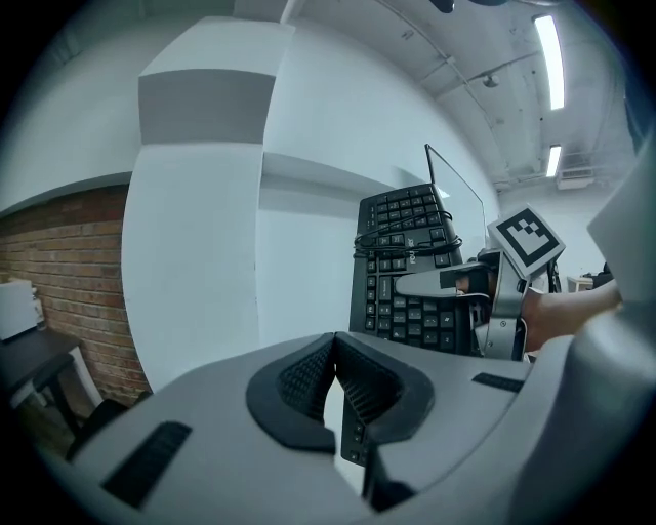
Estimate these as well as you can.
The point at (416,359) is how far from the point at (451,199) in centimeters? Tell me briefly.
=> I'd say 96.4 cm.
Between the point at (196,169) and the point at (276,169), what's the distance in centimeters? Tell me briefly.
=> Approximately 29.0 cm.
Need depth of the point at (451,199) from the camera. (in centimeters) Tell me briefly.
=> Around 69.1 cm.
